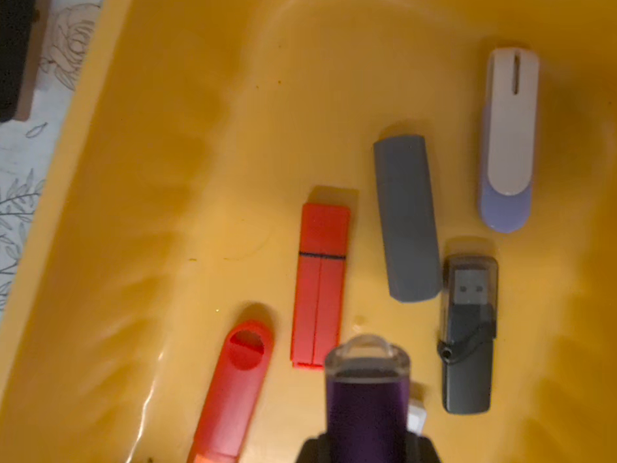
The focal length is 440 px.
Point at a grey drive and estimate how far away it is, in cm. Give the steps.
Pixel: (407, 221)
Opposite edges: (380, 222), (434, 215)
Apparent span = sqrt((434 - 380)^2 + (222 - 215)^2) = 54 px
Actual span: about 1.9 cm
Depth = focal length * actual span / apparent span = 440 * 1.9 / 54 = 15.5 cm
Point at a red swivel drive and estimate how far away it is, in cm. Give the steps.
Pixel: (226, 417)
Opposite edges: (204, 402), (251, 417)
Apparent span = sqrt((251 - 204)^2 + (417 - 402)^2) = 49 px
Actual span: about 1.8 cm
Depth = focal length * actual span / apparent span = 440 * 1.8 / 49 = 16.2 cm
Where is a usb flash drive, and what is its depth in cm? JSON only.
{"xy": [367, 417], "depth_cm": 8.6}
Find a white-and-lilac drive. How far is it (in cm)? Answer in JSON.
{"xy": [506, 137], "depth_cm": 15.1}
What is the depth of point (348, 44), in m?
0.16
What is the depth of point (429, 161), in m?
0.16
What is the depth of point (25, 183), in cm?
16.3
